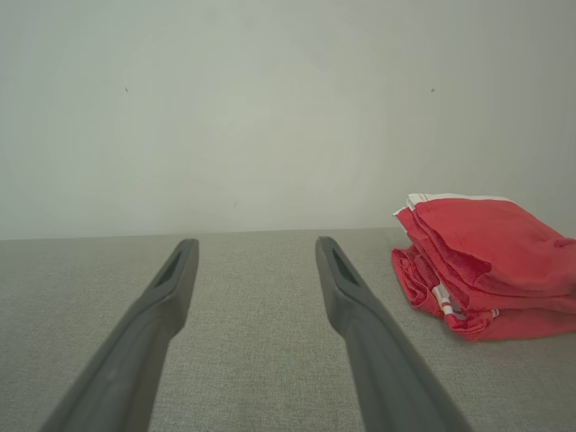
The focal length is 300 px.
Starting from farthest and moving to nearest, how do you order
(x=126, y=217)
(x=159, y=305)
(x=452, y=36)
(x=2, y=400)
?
1. (x=126, y=217)
2. (x=452, y=36)
3. (x=2, y=400)
4. (x=159, y=305)

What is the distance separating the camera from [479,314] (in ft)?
0.839

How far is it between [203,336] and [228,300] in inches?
2.12

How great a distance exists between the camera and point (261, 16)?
0.533m

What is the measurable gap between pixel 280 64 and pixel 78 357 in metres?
0.539

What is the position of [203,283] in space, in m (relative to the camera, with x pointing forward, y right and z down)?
(0.339, -0.100, 0.080)

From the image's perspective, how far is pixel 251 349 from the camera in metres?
0.249

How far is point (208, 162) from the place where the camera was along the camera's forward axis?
611 millimetres

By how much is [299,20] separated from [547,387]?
1.940 ft

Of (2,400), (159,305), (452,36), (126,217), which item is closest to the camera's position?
(159,305)

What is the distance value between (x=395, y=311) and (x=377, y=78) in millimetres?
438

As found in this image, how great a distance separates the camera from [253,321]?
279 mm

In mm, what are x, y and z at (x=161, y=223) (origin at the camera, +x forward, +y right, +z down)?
(654, -289, 17)

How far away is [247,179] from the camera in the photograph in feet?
2.039

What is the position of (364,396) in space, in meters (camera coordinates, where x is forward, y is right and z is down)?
(0.067, 0.018, 0.042)

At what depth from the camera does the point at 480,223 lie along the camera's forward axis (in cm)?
30.8

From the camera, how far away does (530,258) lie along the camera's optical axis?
263 millimetres

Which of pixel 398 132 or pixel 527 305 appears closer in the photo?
pixel 527 305

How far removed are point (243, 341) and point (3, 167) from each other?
2.422ft

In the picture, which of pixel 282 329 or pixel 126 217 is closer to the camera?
pixel 282 329

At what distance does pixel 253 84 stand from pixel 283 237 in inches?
11.92

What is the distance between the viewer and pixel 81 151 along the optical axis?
0.607m

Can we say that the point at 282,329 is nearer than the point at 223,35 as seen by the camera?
Yes
